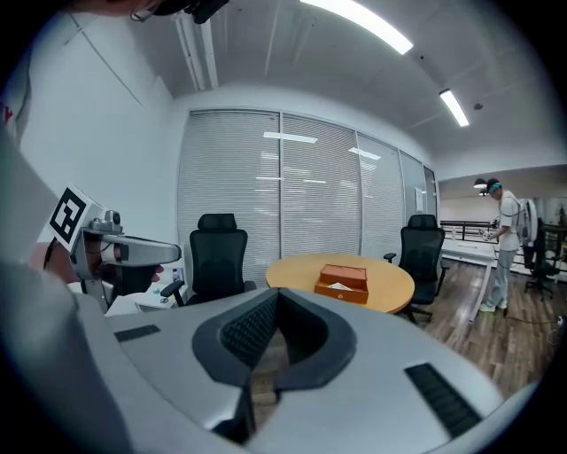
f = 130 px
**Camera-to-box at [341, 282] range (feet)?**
2.1ft

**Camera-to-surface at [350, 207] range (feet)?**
5.2ft

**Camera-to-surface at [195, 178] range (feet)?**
3.9ft

